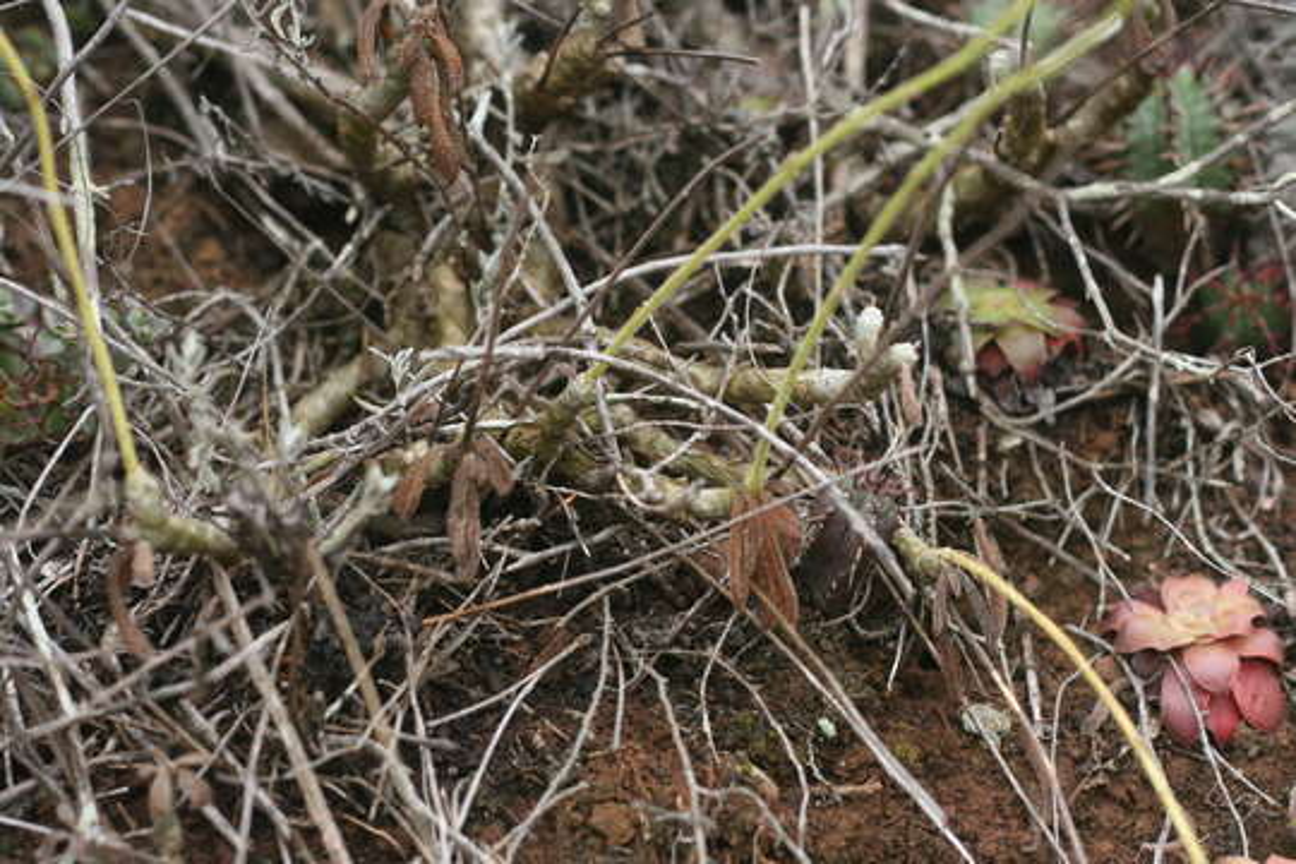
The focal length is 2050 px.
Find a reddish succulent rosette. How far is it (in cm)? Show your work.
Location: (1208, 656)
Opposite edges: (1150, 594), (1273, 730)
Size in the image = √((1273 − 1150)² + (730 − 594)²) = 183 px
Real size ≈ 5.0 cm
Depth = focal length × real size / size in the image = 2050 × 5.0 / 183 = 56.0 cm
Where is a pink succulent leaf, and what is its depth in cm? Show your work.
Location: (1148, 630)
Opposite edges: (1122, 625), (1191, 639)
Size in the image = √((1191 − 1122)² + (639 − 625)²) = 70 px
Real size ≈ 1.9 cm
Depth = focal length × real size / size in the image = 2050 × 1.9 / 70 = 55.6 cm
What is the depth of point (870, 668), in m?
0.553
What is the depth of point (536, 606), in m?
0.543
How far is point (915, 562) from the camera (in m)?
0.530
